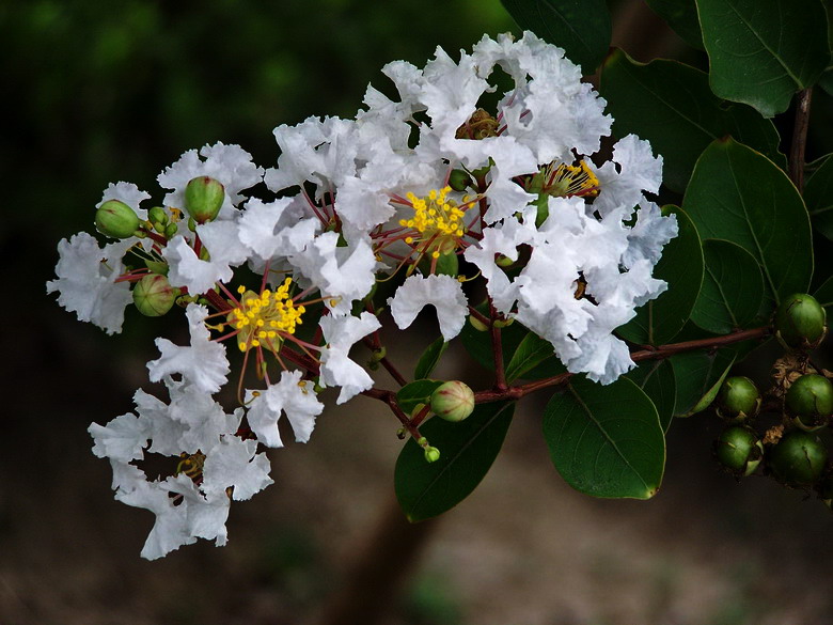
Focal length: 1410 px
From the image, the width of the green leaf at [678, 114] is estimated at 0.023 meters.
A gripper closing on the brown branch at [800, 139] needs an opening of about 0.003 meters.
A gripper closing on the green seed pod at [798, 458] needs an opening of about 0.010 meters.
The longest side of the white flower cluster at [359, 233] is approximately 0.101 meters.
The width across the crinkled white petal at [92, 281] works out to 0.018 meters.
